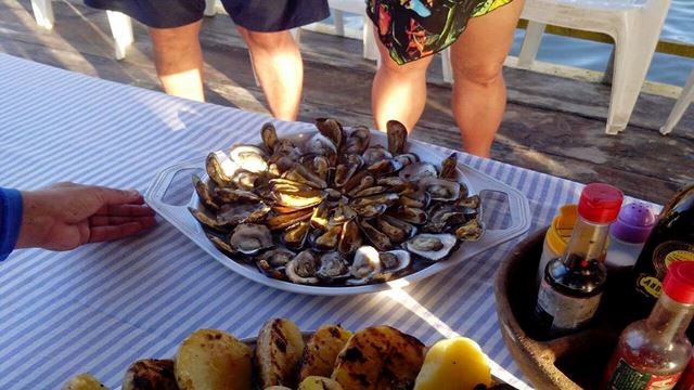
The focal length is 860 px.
How long is the bottle of hot sauce at (x=578, y=265), as best you can tell?
A. 11.3 inches B. 6.0 inches

B

how long is the platter of oysters at (x=337, y=209) actually, not in the image
A. 18.9 inches B. 33.9 inches

A

0.84 inches of clearance, enough for the bottle of hot sauce at (x=578, y=265)?
A. Yes B. No

B

What depth does the camera see the platter of oysters at (x=337, y=209) at?
A. 42.6 inches B. 157.0 inches C. 81.8 inches

A

How far off is the grilled potato at (x=322, y=351) from whoever took this picture?
A. 30.0 inches B. 14.2 inches

A

